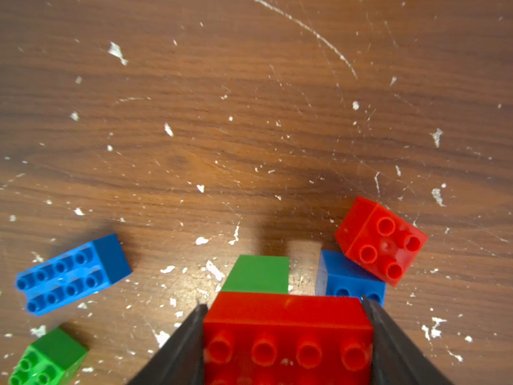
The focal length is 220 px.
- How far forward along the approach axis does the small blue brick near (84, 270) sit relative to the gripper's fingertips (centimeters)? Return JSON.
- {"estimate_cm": 4.6}
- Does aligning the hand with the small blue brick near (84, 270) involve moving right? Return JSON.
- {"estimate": false}
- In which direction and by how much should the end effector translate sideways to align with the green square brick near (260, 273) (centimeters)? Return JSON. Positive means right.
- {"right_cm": -1.1}
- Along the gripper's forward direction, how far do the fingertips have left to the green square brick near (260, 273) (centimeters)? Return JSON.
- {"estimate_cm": 2.2}
